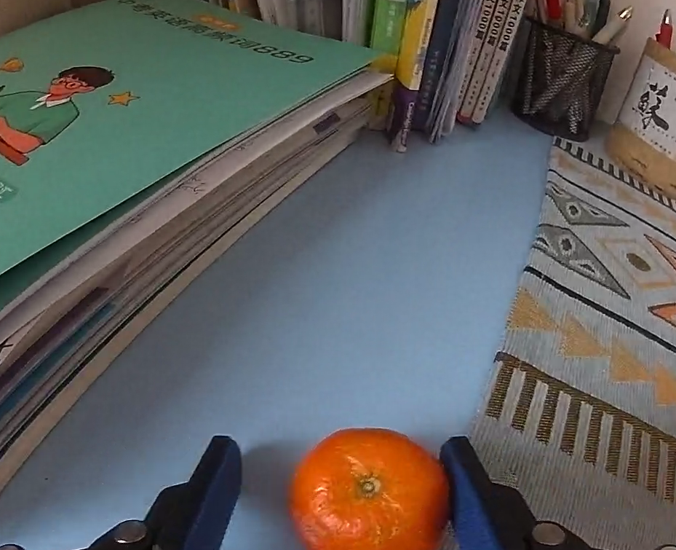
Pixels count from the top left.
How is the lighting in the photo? Soft and somewhat dim
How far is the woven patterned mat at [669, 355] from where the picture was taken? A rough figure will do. 171mm, roughly.
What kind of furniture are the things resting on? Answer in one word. Desk
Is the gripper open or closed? The gripper is open, with its two fingers spread apart.
